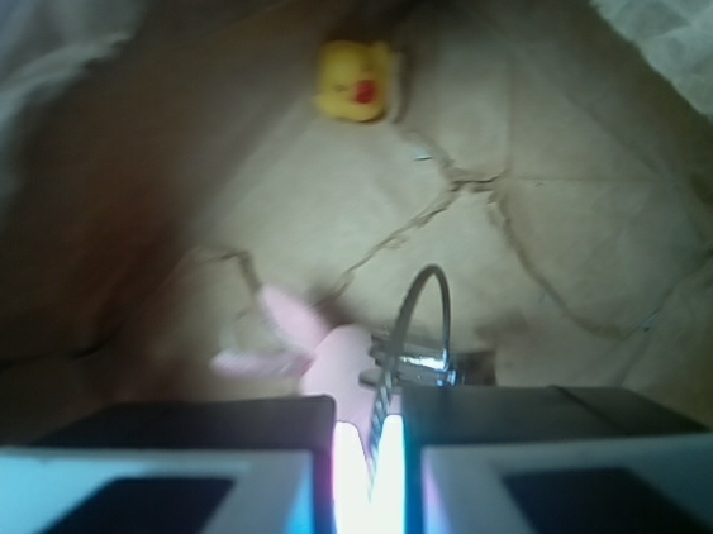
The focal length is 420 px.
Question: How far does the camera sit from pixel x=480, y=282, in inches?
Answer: 6.8

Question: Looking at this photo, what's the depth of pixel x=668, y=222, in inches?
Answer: 6.0

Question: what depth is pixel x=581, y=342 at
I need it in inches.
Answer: 6.4

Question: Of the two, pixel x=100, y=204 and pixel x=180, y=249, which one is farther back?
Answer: pixel x=180, y=249

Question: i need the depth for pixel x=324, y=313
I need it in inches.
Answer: 7.5

